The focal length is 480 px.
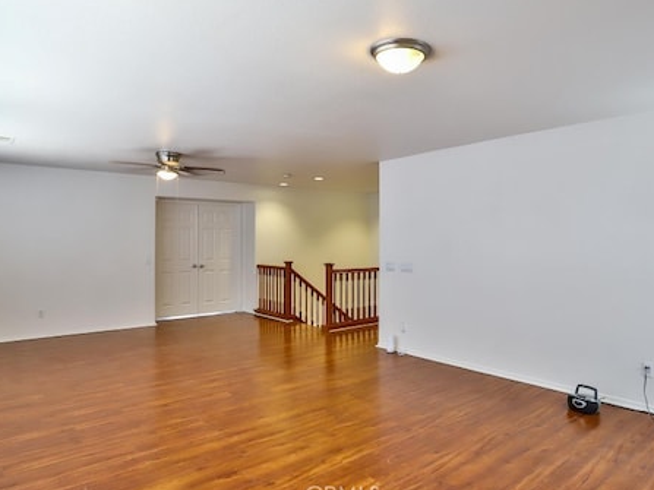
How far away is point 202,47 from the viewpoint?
257 centimetres

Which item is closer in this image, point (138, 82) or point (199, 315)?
point (138, 82)

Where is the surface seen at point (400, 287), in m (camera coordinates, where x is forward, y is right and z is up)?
(5.89, 0.91, -0.52)

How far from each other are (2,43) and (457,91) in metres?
2.60

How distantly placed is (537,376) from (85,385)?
4.30 m

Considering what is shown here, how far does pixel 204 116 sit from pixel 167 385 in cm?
254

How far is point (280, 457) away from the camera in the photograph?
3.09m

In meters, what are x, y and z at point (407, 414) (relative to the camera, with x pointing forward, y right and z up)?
(3.78, 0.64, -1.35)

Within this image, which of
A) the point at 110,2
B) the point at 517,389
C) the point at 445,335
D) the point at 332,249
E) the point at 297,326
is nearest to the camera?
the point at 110,2

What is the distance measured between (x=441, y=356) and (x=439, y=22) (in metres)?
4.01

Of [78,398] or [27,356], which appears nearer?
[78,398]

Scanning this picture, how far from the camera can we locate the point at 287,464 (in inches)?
118

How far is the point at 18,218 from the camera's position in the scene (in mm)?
6816

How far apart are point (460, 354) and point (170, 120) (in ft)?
12.1

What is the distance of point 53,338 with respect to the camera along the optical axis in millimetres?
6982

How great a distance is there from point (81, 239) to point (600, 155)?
6.74 meters

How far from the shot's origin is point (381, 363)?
5.38 metres

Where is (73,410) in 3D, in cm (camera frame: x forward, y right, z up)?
(410, -204, -135)

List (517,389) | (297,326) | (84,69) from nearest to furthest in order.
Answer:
(84,69) < (517,389) < (297,326)

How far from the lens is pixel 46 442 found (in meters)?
3.46

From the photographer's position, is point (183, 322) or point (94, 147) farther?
point (183, 322)

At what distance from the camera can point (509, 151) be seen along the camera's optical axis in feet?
15.1

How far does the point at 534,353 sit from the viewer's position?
4.46 metres
